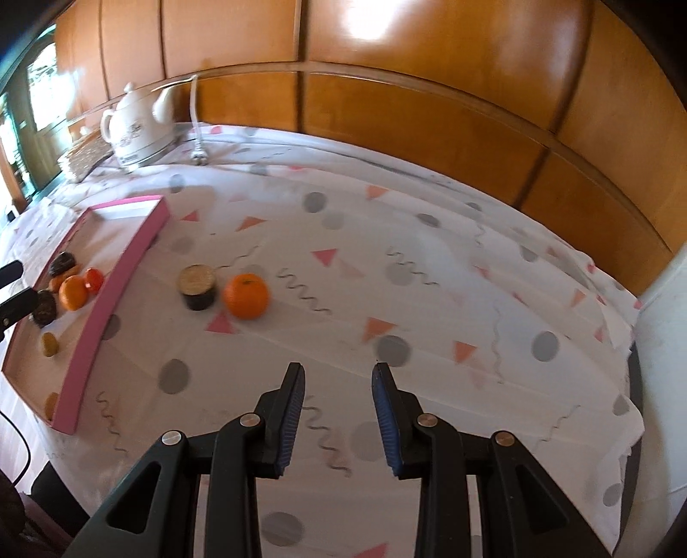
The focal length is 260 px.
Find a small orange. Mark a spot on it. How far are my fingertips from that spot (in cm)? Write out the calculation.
Where the fingertips would meet: pixel (339, 372), depth ≈ 12.9 cm
Small orange: pixel (247, 293), depth ≈ 20.4 cm
Forward = object depth - fingertip depth = 20.4 - 12.9 = 7.5 cm
Right of the fingertips ≈ -7.4 cm
Down from the fingertips ≈ -4.1 cm
Total distance = √(forward² + right² + down²) = √(7.5² + (-7.4)² + (-4.1)²) = 11.3 cm
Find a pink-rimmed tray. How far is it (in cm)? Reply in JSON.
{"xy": [115, 241], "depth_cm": 25.6}
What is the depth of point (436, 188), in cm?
34.8
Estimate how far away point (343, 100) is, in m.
0.32
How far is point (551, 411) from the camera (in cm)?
18.3
